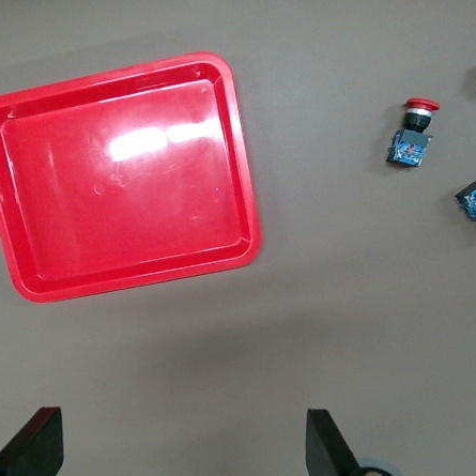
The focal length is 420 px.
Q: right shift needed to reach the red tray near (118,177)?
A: No.
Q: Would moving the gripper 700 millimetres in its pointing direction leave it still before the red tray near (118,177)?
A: No.
